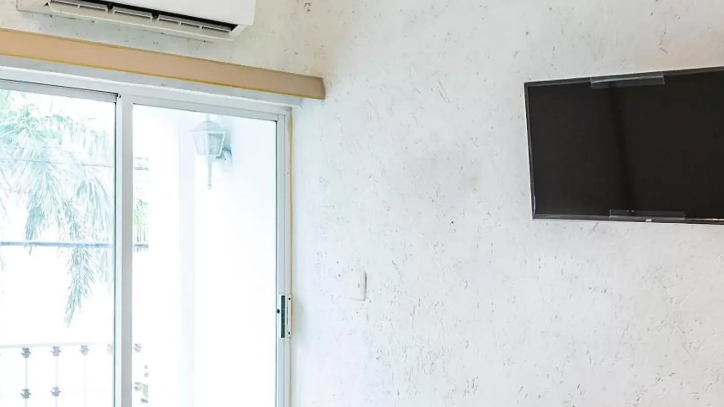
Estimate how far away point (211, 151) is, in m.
4.266
